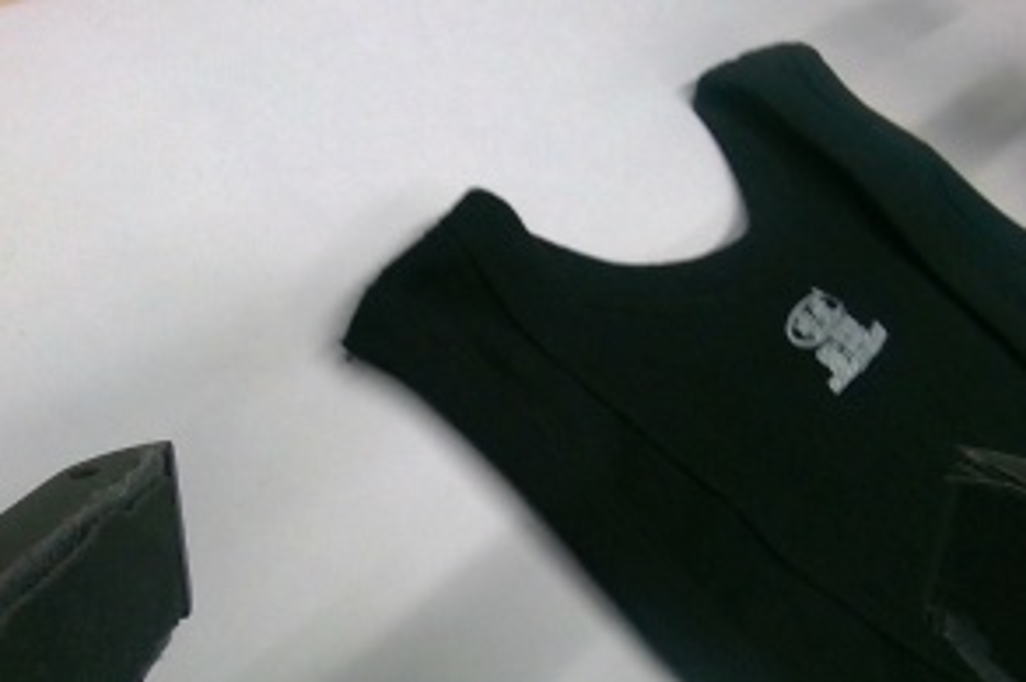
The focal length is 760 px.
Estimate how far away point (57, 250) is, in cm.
16.3
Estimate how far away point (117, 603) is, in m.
0.074
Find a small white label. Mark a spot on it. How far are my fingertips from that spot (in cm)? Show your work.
Where the fingertips would meet: at (551, 470), depth ≈ 11.4 cm
Small white label: at (824, 330), depth ≈ 20.6 cm
Ahead = object depth - fingertip depth = 20.6 - 11.4 = 9.2 cm
Right of the fingertips ≈ 8.2 cm
Down from the fingertips ≈ -3.2 cm
Straight-line distance = sqrt(ahead^2 + right^2 + down^2) = sqrt(9.2^2 + 8.2^2 + (-3.2)^2) = 12.7 cm
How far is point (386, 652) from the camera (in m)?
0.138
